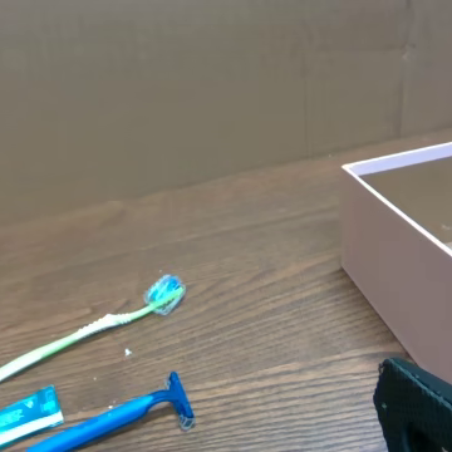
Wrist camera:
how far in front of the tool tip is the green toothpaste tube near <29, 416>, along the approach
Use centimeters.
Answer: 13.4 cm more.
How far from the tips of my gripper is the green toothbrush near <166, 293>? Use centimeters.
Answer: Distance is 29.3 cm.
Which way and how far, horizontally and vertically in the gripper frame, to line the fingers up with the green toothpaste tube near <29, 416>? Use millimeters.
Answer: It's 110 mm to the left and 182 mm down in the gripper's frame.
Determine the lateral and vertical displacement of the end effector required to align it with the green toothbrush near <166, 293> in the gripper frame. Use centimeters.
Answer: To center the green toothbrush near <166, 293> on the tool axis, the gripper moves 1.3 cm to the left and 15.4 cm down.
